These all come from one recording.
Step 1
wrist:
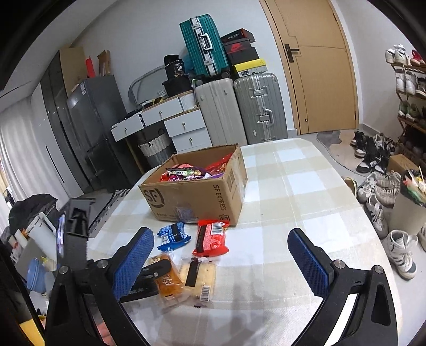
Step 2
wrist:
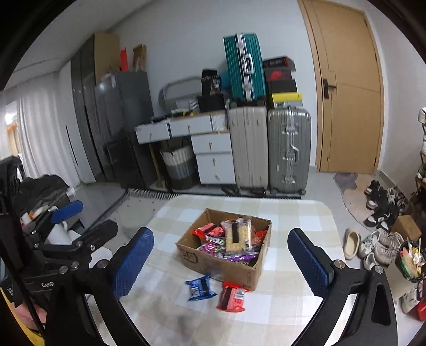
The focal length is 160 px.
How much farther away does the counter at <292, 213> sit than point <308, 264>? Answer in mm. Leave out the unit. 457
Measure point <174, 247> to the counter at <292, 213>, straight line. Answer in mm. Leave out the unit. 417
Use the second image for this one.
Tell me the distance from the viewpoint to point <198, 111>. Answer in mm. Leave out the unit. 1355
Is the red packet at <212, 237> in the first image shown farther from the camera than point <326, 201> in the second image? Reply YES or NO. NO.
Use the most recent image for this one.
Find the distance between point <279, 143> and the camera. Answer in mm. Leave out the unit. 1197
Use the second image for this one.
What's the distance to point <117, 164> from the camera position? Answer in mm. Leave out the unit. 1749
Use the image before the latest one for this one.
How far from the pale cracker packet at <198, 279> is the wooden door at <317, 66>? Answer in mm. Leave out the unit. 2118
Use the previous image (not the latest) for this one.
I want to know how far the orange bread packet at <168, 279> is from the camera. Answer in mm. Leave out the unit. 182
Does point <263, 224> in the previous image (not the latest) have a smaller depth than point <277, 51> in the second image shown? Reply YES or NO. YES.
